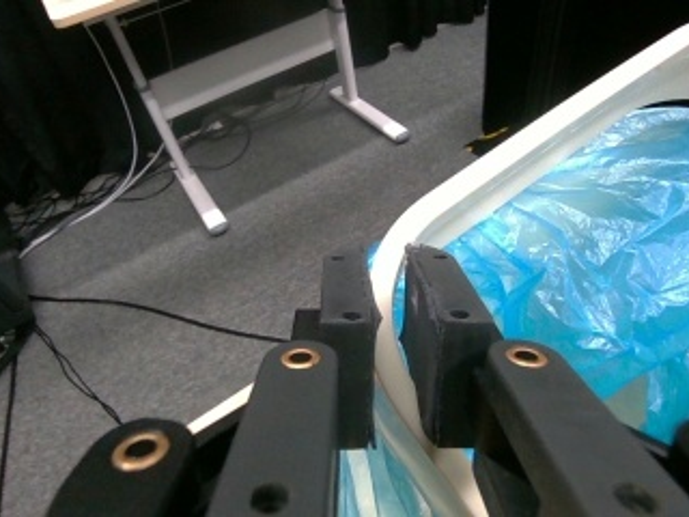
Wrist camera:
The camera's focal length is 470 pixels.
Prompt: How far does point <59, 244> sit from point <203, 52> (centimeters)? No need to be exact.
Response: Around 87 cm, point to point.

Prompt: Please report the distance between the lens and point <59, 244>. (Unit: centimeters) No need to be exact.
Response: Its depth is about 163 cm.

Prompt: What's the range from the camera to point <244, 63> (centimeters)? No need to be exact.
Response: The camera is 165 cm from point <244, 63>.

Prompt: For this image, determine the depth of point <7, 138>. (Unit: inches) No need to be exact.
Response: Close to 63 in.

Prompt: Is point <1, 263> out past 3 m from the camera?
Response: no

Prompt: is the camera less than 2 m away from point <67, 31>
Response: yes

